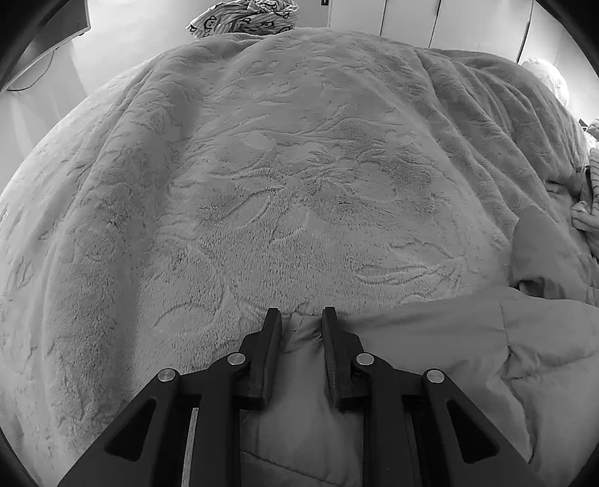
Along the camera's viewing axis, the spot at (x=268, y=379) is 7.0 centimetres out.
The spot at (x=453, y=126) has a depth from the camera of 20.9 centimetres.
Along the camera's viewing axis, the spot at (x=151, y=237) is 11.6 centimetres out.
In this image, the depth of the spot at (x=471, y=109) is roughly 21.9 centimetres.
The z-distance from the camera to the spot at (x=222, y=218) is 12.4 centimetres.
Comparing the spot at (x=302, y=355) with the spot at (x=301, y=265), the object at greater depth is the spot at (x=301, y=265).
